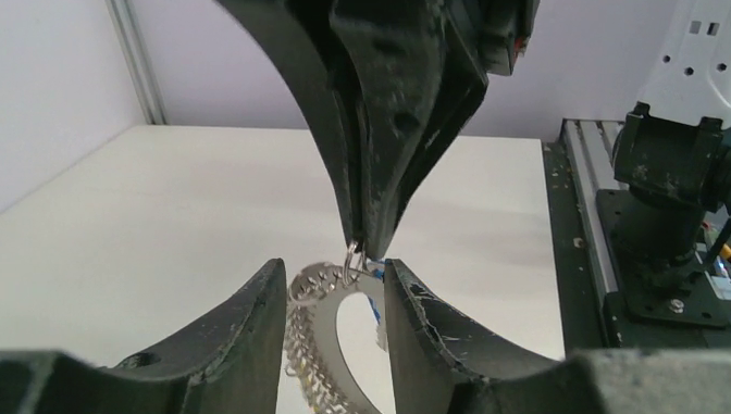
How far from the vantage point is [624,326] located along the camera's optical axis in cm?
38.4

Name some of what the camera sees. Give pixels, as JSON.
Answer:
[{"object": "thin wire ring", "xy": [354, 263]}, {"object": "keyring", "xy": [317, 331]}]

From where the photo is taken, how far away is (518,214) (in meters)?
0.53

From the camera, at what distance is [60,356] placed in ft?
0.11

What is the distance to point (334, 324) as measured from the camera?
21.4cm

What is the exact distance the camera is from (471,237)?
0.50 meters

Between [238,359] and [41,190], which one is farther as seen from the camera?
[41,190]

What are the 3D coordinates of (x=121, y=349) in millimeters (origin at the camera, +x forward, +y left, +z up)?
(395, 214, -125)

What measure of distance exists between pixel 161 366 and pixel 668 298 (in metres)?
0.44

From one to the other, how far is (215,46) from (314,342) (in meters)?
0.70

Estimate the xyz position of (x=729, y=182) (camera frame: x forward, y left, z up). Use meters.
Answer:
(0.357, -0.268, 0.018)

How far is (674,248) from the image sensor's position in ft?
1.37

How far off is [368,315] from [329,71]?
32.0 centimetres

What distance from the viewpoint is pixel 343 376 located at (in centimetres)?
23.4

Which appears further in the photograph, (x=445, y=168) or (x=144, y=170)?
(x=144, y=170)

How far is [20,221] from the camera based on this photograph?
0.58 metres

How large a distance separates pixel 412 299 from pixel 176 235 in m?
0.49

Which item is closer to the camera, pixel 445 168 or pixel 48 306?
pixel 48 306
